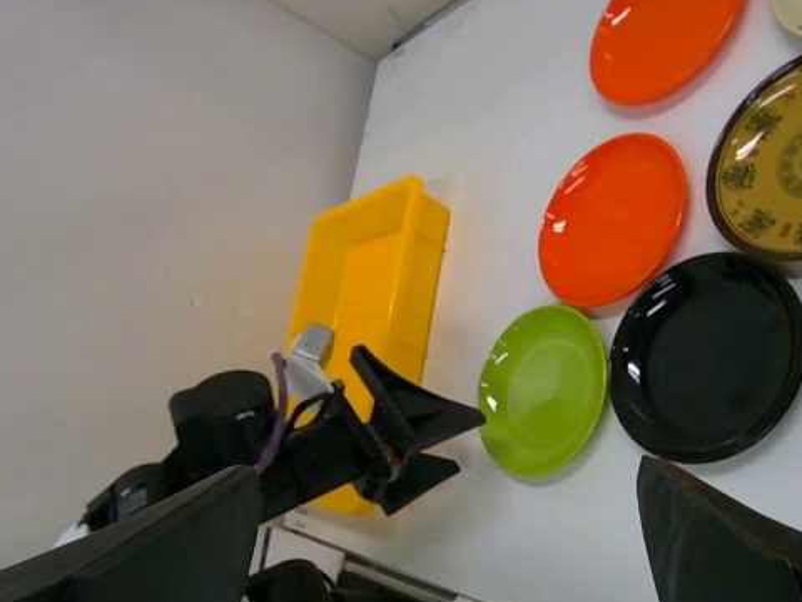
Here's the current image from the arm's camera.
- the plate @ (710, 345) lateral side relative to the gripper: right
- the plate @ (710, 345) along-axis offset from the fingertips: 23.8cm
